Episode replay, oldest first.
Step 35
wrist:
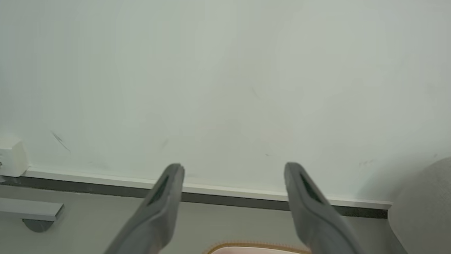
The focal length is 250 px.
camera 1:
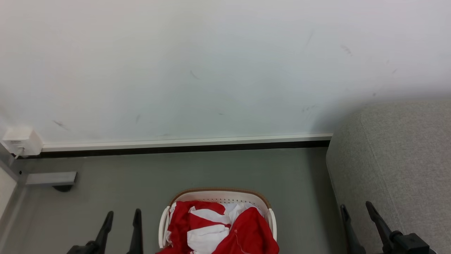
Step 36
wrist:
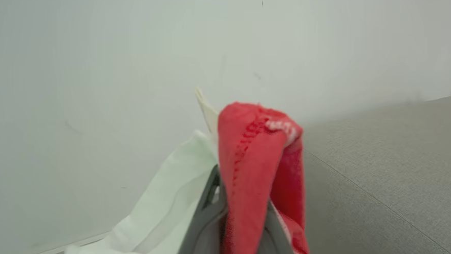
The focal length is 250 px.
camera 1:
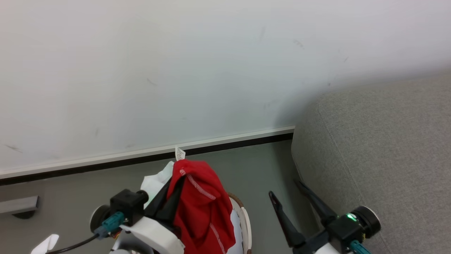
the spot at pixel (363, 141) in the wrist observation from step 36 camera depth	0.559 m
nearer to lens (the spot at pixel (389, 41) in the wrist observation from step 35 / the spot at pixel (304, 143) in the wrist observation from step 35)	the spot at pixel (389, 41) in the wrist observation from step 35
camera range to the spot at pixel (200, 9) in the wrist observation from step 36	0.513 m
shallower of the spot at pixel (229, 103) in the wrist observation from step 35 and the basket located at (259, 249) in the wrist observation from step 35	the basket located at (259, 249) in the wrist observation from step 35
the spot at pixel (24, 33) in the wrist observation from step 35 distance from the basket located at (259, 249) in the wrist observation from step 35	0.670 m
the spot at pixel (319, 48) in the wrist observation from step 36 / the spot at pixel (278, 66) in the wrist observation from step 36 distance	0.145 m
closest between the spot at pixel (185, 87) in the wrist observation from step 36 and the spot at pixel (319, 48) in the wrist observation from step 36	the spot at pixel (185, 87) in the wrist observation from step 36
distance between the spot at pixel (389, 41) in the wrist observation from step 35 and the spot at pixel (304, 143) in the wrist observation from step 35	0.297 m
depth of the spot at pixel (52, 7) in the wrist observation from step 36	0.397 m
